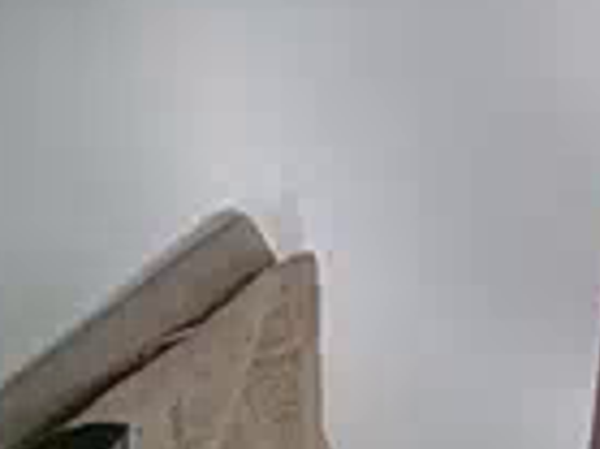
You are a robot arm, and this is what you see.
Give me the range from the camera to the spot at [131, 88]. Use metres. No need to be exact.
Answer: 0.28 metres
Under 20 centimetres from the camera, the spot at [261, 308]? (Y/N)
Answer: N
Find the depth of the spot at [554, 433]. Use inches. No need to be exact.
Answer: 23 inches
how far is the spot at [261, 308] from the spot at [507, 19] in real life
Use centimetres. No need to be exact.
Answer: 17 centimetres
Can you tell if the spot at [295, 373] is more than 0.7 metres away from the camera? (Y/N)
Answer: N
